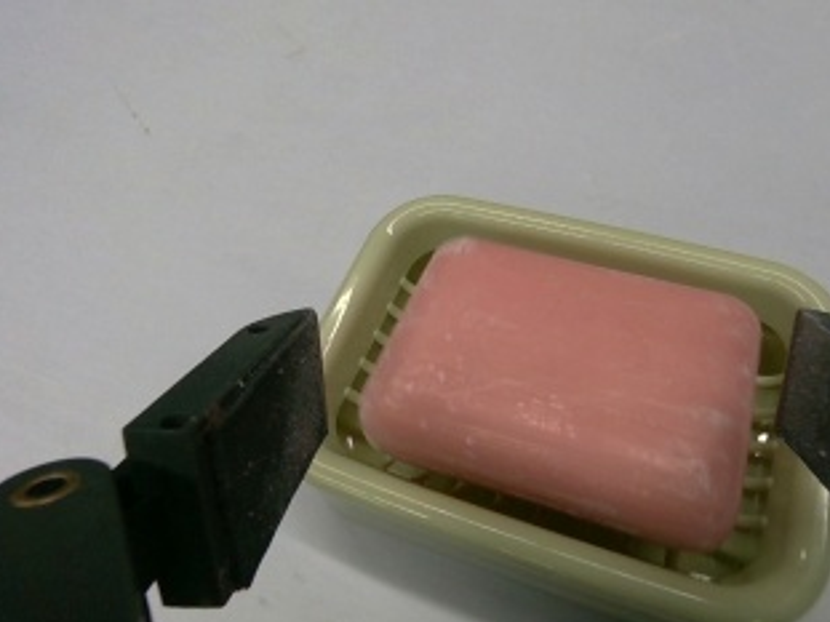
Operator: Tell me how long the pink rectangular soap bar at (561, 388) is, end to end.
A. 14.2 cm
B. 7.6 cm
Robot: B.
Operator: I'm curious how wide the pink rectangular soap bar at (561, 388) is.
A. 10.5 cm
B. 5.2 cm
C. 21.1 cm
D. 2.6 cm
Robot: B.
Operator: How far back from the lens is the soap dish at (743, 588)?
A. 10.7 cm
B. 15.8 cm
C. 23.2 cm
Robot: A.
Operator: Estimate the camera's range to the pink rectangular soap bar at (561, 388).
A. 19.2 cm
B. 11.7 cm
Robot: B.
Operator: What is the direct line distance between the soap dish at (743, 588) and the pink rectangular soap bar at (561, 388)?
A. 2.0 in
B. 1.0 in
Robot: A.
